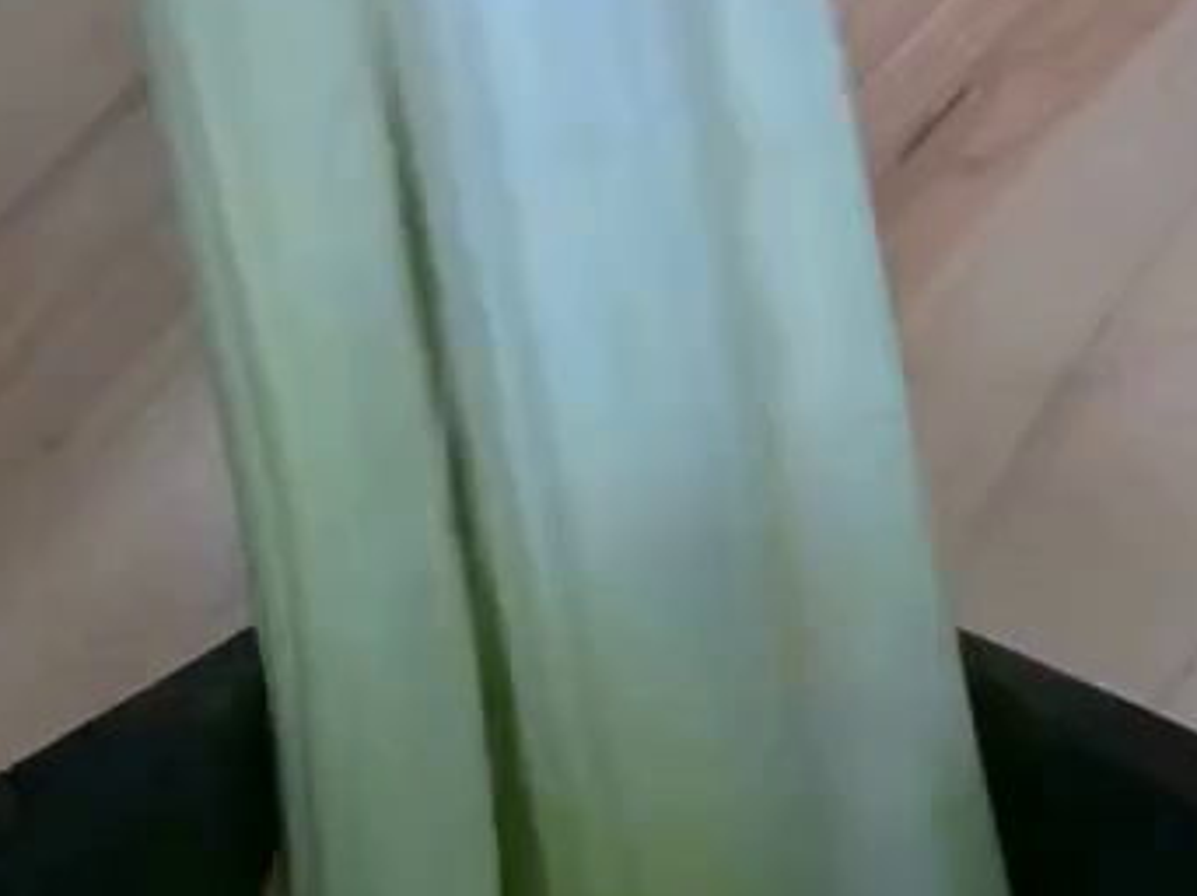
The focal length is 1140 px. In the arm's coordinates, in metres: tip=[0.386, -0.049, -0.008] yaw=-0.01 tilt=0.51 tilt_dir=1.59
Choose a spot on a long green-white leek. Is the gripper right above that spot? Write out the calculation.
Long green-white leek: pixel (649, 873)
Going straight down, the gripper lands at: (598, 681)
Offset right in the picture ≈ 0.001 m
Offset up in the picture ≈ -0.013 m
Picture right, in the arm's axes = (cos(yaw), sin(yaw)) = (cos(-0.01), sin(-0.01)) = (1.000, -0.010)
Picture up, in the arm's axes = (-sin(yaw), cos(yaw)) = (0.010, 1.000)
Move = offset right × picture right + offset up × picture up = 0.001 × (1.000, -0.010) + (-0.013) × (0.010, 1.000) = (0.001, -0.013) m
Goal = tip + move = (0.386, -0.049) + (0.001, -0.013) = (0.387, -0.062) m
Length of the move = √(0.001² + (-0.013)²) = 0.013 m
Lined up (within 0.02 m)? 0.013 < 0.02, so yes
